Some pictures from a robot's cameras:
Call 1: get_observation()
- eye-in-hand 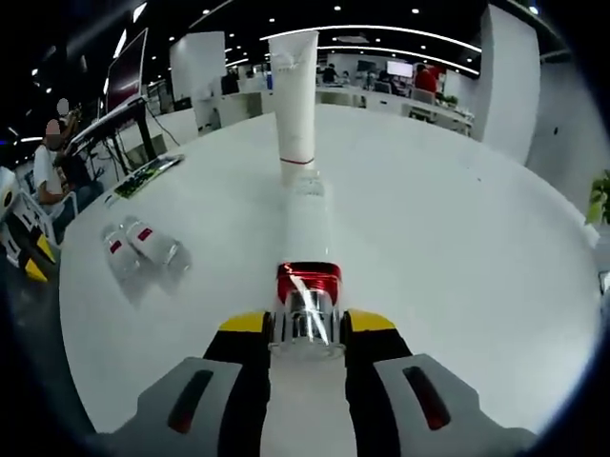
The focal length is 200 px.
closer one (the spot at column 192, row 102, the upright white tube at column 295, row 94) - the upright white tube at column 295, row 94
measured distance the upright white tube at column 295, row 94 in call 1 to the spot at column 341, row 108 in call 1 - 751 millimetres
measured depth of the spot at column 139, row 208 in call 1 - 228 millimetres
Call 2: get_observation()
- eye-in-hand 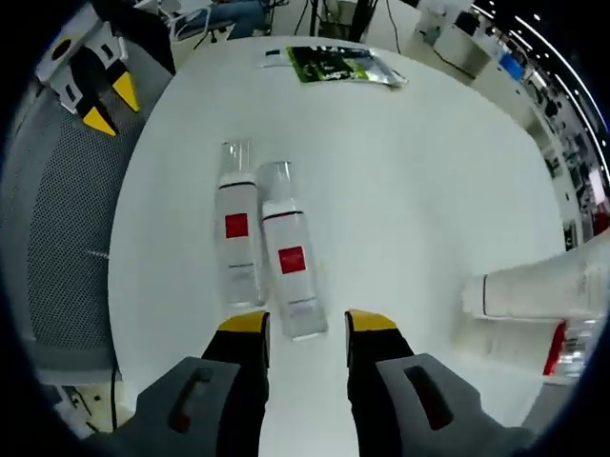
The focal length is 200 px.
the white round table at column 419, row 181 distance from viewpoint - 178 millimetres
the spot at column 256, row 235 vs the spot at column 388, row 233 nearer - the spot at column 256, row 235
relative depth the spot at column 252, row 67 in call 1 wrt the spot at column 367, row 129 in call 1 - 3462 millimetres
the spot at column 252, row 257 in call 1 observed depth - 162 millimetres
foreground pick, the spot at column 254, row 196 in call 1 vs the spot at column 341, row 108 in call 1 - the spot at column 254, row 196 in call 1
